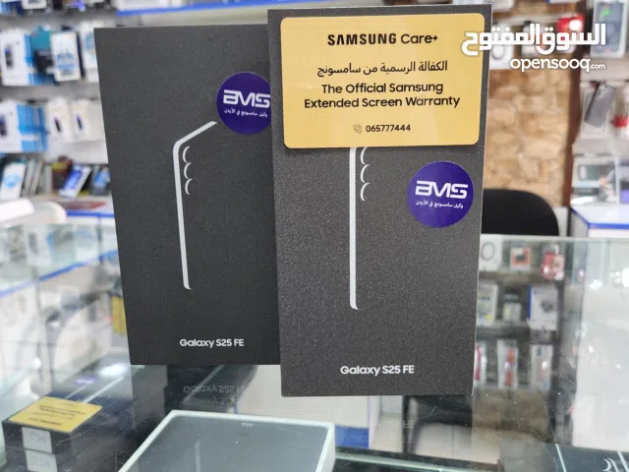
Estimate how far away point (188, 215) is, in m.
0.21
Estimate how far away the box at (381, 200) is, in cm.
19.7
